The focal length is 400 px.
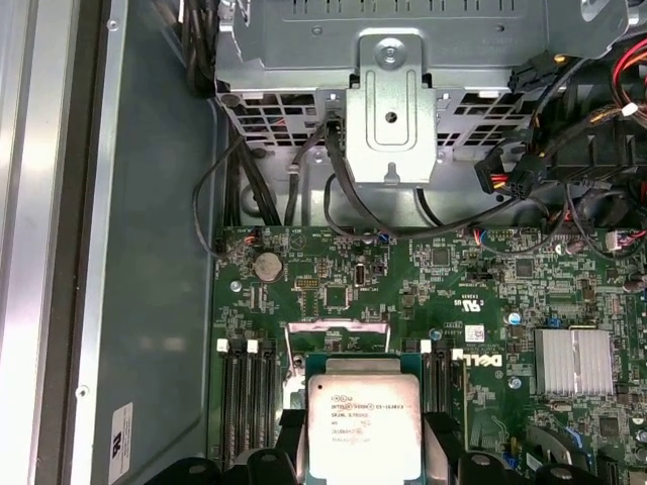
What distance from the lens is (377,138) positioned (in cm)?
21.2

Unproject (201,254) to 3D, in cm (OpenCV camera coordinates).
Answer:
(-8.2, 0.4, 27.2)

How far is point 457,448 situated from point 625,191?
23.6cm

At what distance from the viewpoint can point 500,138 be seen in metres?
0.283

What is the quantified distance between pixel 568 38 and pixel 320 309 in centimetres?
21.1

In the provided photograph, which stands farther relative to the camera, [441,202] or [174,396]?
[441,202]

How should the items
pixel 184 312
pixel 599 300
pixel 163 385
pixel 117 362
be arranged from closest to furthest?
pixel 117 362 → pixel 163 385 → pixel 184 312 → pixel 599 300

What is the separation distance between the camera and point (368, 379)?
153 millimetres

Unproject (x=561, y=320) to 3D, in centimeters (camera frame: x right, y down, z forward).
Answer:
(16.6, 5.0, 27.5)

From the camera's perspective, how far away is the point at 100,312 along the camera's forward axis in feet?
0.464

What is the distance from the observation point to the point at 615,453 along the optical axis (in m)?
0.266

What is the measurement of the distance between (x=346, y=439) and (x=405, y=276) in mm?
152

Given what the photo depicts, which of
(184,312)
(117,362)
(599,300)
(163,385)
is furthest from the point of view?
(599,300)

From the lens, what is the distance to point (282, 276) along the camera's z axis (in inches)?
11.31

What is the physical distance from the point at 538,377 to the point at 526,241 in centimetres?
9.3

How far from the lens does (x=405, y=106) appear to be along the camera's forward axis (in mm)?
213

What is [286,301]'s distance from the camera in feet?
0.935

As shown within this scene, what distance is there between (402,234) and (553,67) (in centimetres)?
12.6

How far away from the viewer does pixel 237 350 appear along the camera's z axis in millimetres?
271

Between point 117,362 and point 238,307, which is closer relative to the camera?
point 117,362

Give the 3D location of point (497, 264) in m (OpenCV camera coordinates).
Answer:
(0.123, 0.011, 0.281)

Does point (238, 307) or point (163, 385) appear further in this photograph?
point (238, 307)

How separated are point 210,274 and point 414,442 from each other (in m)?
0.187
